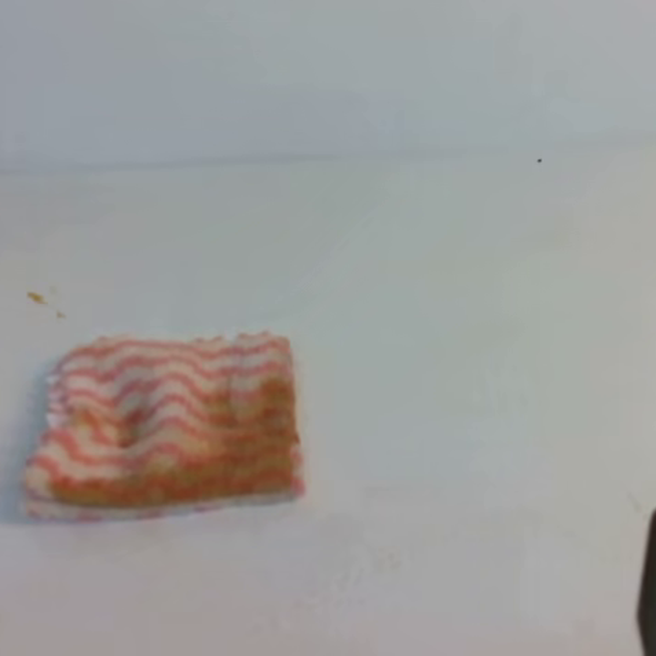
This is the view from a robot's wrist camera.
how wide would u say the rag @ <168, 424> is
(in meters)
Something like 0.105 m.
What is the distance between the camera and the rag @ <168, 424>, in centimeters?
Close to 35.0 cm.
